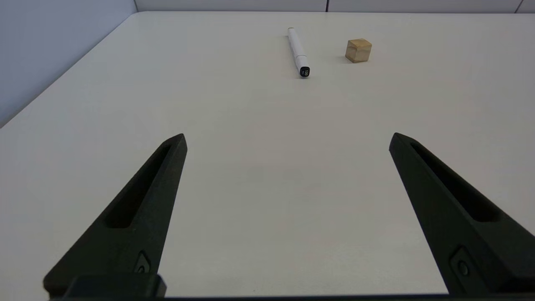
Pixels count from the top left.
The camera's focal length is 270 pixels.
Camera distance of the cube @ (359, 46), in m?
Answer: 0.380 m
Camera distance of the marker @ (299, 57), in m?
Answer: 0.373 m
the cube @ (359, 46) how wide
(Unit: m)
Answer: 0.034 m
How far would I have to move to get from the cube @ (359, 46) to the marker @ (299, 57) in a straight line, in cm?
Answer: 8.8 cm
